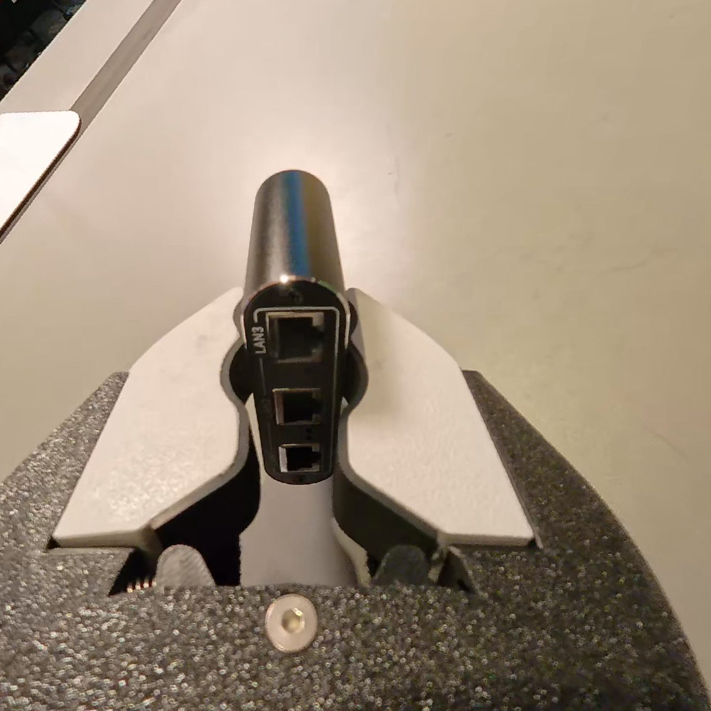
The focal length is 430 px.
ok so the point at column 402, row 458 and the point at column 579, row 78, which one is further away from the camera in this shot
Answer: point at column 579, row 78
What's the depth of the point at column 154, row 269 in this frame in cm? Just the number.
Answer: 22.9
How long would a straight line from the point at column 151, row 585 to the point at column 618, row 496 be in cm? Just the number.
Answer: 13.0
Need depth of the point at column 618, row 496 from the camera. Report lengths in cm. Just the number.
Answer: 14.0
